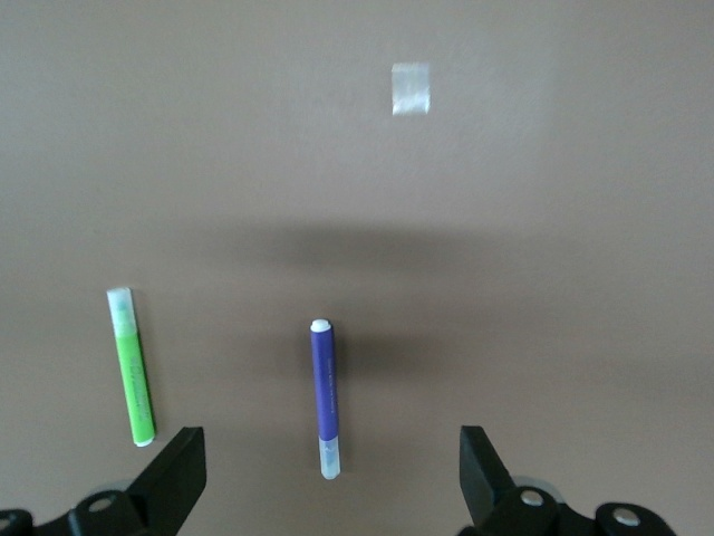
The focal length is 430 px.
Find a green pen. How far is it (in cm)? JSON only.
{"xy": [133, 366], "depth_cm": 33.6}
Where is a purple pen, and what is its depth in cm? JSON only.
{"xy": [326, 396], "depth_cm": 33.3}
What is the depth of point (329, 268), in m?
0.318
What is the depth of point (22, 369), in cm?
35.2
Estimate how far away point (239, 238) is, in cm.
31.7
